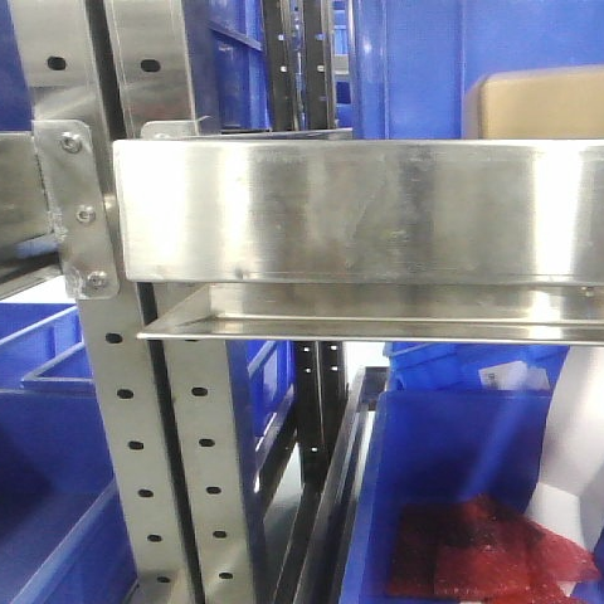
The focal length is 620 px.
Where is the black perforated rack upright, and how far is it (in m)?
(300, 37), 1.014 m
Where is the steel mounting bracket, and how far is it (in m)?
(72, 178), 0.424 m
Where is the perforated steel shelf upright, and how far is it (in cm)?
(169, 429), 51.0 cm
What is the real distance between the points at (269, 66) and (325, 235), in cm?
85.4
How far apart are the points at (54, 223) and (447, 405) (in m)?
0.615
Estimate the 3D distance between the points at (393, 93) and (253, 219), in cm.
29.0
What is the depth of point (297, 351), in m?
1.251
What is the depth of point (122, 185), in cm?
30.1
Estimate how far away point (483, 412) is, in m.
0.907
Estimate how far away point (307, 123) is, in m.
1.077
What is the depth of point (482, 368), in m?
0.940
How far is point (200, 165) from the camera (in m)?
0.297
